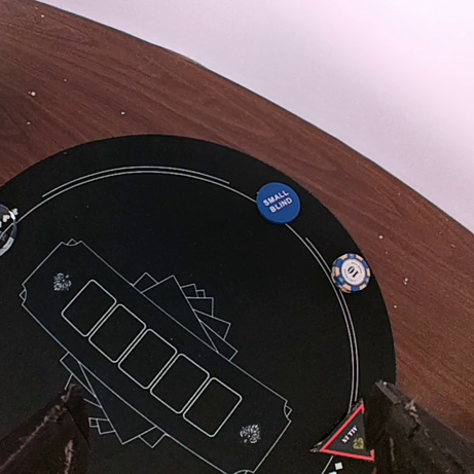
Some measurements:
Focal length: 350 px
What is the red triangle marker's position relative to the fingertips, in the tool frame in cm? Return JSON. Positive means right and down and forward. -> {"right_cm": 11.0, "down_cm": 20.2, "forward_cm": 10.0}
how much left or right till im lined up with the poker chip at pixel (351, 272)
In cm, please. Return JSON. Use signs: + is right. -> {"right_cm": 12.4}
